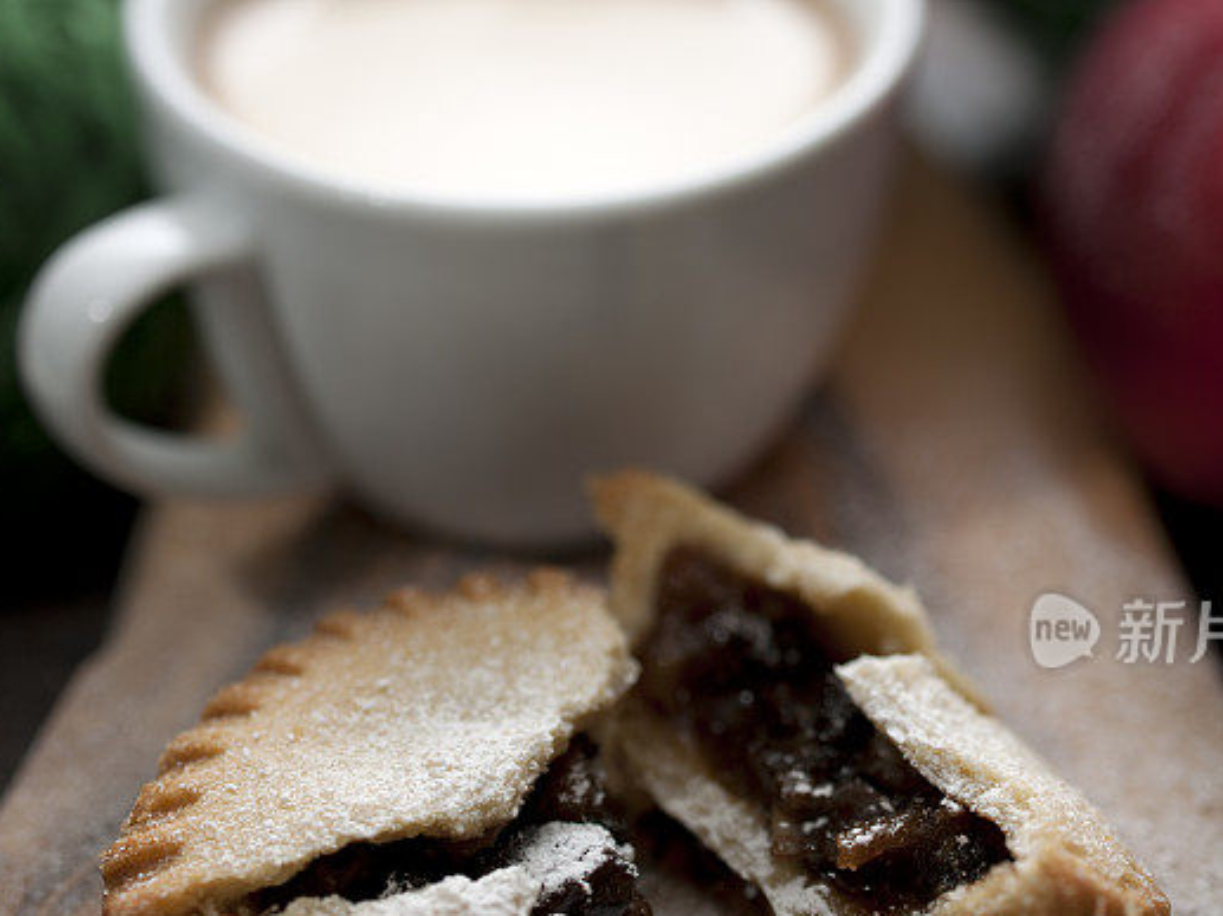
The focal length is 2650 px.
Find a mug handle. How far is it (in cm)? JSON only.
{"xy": [100, 320], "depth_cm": 28.6}
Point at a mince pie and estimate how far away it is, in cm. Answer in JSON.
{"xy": [382, 893], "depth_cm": 25.0}
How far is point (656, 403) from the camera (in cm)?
29.8
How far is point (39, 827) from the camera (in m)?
0.276
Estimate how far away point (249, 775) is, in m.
0.258
